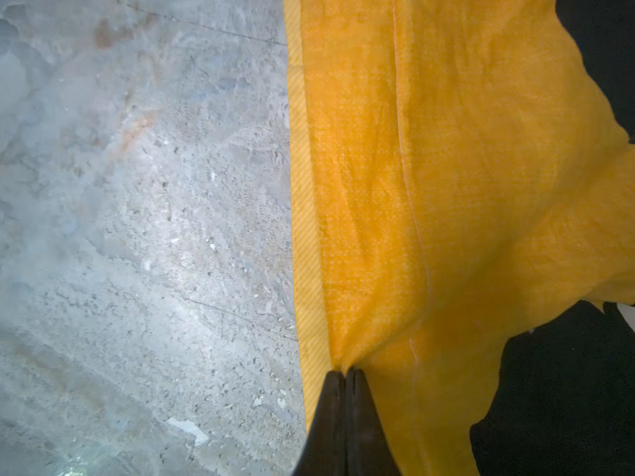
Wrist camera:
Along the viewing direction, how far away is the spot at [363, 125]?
Approximately 0.092m.
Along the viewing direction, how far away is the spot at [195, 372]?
Approximately 0.140m.
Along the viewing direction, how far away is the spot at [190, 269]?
Approximately 0.136m.
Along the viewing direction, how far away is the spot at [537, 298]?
Approximately 0.117m.
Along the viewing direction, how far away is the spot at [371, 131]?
Approximately 0.092m.
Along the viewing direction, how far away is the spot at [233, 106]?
Approximately 0.132m.
